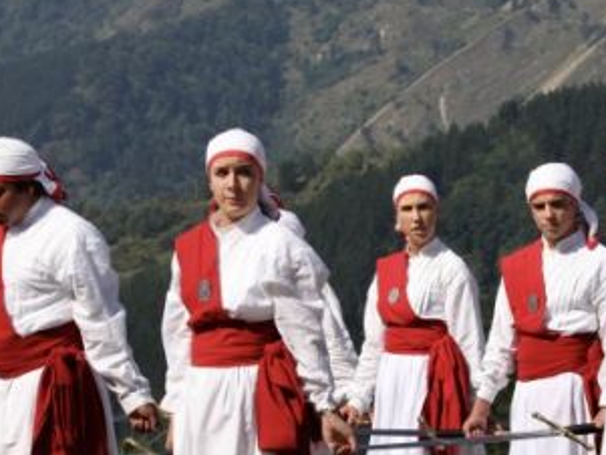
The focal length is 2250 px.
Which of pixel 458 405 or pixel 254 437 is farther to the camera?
pixel 458 405

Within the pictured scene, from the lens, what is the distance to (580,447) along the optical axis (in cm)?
1007

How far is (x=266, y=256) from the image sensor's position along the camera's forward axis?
7819 millimetres

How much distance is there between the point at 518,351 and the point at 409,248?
117cm

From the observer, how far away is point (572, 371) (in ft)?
33.6

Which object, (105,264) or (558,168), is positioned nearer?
(105,264)

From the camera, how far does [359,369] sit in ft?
38.2

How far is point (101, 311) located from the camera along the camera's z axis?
344 inches

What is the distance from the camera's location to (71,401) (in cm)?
909

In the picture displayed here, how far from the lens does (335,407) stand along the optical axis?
783 cm

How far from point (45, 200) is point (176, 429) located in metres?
1.52

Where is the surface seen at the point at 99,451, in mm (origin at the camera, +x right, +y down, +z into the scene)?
(-828, 916, 9223)

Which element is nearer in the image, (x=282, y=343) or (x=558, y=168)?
(x=282, y=343)

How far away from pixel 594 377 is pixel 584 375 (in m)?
0.05

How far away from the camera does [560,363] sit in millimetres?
10262

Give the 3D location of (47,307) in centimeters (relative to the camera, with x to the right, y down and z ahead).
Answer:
(-101, 32, 902)

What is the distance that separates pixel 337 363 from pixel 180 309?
0.77 meters

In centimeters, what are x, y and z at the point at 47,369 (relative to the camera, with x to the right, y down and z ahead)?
(-102, 57, 906)

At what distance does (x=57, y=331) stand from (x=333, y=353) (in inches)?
46.7

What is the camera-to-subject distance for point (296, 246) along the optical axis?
7837 mm

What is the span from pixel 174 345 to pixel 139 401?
14.6 inches
